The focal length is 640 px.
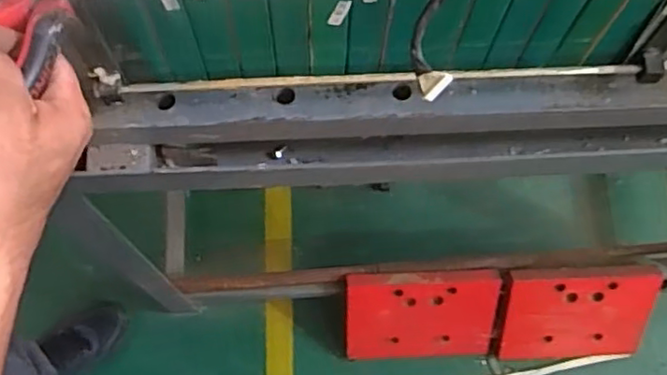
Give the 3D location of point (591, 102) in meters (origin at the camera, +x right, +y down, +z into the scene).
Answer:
(0.237, -0.078, 0.588)

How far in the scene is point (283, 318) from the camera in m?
1.245

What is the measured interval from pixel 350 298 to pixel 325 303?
11.9 cm

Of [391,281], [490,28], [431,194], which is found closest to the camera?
[490,28]

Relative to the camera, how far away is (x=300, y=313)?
4.108 ft

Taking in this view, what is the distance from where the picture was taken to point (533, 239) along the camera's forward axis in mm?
1309

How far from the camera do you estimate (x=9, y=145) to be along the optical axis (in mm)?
282

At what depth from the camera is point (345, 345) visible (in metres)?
1.195

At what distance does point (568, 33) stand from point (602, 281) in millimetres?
677

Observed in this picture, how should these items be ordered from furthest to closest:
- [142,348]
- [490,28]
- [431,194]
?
[431,194]
[142,348]
[490,28]

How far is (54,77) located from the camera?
333 millimetres

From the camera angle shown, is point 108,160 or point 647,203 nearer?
point 108,160

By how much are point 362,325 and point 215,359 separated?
304mm

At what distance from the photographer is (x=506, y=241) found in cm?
131.4

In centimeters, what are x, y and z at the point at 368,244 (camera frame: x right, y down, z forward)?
(7.1, 11.7, 131.7)

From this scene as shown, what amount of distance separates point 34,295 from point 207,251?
1.110ft

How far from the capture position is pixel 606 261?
1.136 m

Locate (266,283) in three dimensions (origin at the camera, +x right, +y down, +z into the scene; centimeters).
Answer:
(-12.0, 17.1, 113.8)

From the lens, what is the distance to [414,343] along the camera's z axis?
1187mm

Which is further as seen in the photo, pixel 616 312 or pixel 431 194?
pixel 431 194

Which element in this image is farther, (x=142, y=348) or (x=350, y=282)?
(x=142, y=348)

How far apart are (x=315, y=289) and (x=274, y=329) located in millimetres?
162

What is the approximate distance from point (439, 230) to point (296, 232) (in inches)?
11.83
